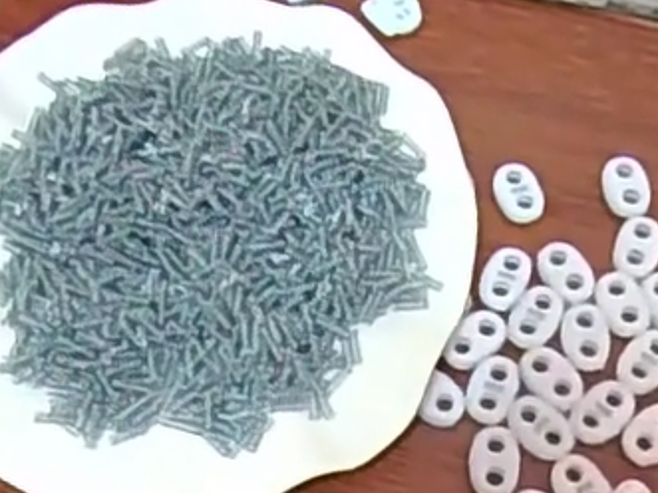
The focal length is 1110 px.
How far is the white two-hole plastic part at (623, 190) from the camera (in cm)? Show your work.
Edge pixels: (625, 155), (625, 218)
Actual span ≈ 2.2 cm
Span in the image = 218 - 155 = 63 px
Distance = focal length * actual span / span in the image = 1110 * 2.2 / 63 = 38.8 cm
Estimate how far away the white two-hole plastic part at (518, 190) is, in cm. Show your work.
Edge pixels: (519, 163), (519, 225)
Actual span ≈ 2.1 cm
Span in the image = 225 - 163 = 62 px
Distance = focal length * actual span / span in the image = 1110 * 2.1 / 62 = 37.6 cm
